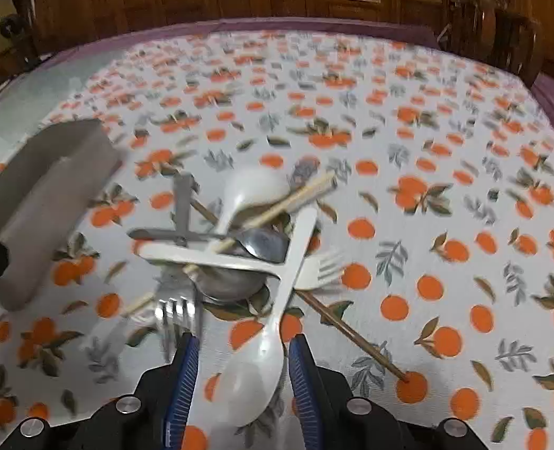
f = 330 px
[request] Checking: how far is pixel (283, 376) from my camera right now?
[reply] 0.175 meters
[request] Is it pixel (119, 27) or pixel (106, 186) that's farther from the camera?
[reply] pixel (119, 27)
[request] Estimate how far from the lens pixel (411, 211) is.
[reply] 0.252 meters
[request] whether pixel (477, 117) is farther from the viewer than pixel (406, 311)
Yes or no?
[reply] yes
[request] I'm wondering how far pixel (488, 283) is from pixel (477, 117).
[reply] 0.260 meters
[request] Quick one: depth of pixel (488, 283)?
[reply] 0.204 meters
